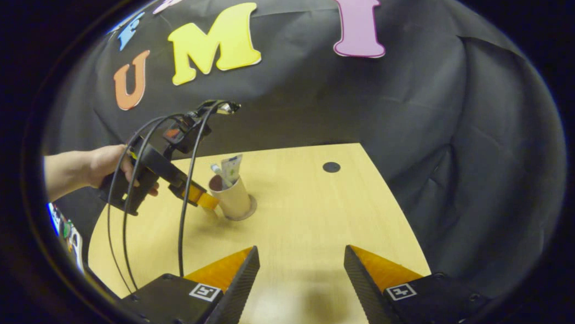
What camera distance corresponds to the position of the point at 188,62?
17.30 inches

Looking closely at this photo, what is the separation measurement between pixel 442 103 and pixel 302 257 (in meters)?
0.746

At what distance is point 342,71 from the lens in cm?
44.9

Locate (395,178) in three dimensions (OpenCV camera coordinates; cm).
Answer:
(48.4, 7.8, 68.4)

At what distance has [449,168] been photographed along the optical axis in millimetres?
543

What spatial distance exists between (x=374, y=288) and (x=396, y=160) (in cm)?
69.6

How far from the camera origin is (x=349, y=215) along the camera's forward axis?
1.183ft

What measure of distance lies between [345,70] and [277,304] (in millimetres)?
663

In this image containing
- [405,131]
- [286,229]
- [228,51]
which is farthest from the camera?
[405,131]

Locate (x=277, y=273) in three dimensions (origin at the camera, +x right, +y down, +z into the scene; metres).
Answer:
(-0.024, 0.227, 0.260)

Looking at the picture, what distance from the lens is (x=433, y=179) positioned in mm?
650

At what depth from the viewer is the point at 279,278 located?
0.251m

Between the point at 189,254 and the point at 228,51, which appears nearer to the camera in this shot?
the point at 189,254

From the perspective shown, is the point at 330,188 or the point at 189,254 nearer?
the point at 189,254

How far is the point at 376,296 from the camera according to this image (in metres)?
0.057

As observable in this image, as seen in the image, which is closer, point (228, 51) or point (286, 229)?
point (286, 229)

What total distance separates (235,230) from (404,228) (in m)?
0.380

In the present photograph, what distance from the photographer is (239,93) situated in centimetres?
51.4

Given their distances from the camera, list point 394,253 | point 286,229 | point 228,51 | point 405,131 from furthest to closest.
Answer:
point 405,131 → point 228,51 → point 286,229 → point 394,253

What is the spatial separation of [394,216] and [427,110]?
0.481 m

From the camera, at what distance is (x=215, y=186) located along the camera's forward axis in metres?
0.369

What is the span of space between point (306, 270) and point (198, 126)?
343 millimetres

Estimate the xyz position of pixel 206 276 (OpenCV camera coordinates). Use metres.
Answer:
(-0.057, 0.084, 0.085)
